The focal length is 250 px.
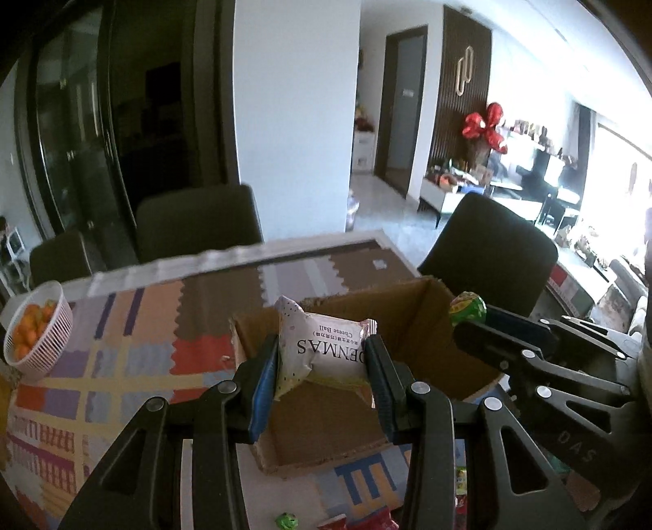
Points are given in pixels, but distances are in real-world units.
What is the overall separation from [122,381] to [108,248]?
154.6 cm

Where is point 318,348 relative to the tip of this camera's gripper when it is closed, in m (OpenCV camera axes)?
(-0.002, -0.003, -0.023)

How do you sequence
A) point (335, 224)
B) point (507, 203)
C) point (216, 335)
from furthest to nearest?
point (507, 203) > point (335, 224) > point (216, 335)

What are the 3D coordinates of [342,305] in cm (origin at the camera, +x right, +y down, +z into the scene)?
(2.0, 3.0, 25.7)

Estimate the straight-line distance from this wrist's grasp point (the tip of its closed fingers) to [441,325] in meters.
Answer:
0.208

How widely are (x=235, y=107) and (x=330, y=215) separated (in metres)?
0.822

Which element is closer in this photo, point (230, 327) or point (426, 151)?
point (230, 327)

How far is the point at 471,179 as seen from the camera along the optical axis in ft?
6.554

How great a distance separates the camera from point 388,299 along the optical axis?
0.275 meters

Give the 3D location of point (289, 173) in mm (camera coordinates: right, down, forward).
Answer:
(-175, -541, 1226)

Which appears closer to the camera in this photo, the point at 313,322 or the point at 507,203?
the point at 313,322

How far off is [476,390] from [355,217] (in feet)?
7.202

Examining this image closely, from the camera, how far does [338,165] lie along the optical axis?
126.6 cm

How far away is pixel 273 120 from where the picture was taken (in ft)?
3.344

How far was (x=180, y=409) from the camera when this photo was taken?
0.219 ft

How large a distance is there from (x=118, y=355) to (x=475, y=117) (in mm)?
2833

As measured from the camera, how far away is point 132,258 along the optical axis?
136.3 centimetres

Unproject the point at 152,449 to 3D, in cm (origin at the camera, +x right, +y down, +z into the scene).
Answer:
(-4.8, 4.8, 4.5)

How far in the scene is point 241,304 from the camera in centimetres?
44.1

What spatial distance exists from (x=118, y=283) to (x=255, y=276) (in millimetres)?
361

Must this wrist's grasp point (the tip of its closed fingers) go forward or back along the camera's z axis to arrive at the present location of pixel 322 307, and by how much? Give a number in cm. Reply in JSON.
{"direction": "forward", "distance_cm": 12.0}

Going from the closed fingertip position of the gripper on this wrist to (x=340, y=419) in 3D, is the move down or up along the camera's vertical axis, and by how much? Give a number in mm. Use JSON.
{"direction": "down", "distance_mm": 148}

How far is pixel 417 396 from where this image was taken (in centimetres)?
7.2

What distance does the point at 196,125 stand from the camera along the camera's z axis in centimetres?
107.8

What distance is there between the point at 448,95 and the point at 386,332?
2477mm

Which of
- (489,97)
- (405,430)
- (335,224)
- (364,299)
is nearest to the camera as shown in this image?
(405,430)

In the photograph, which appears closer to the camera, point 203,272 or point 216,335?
point 216,335
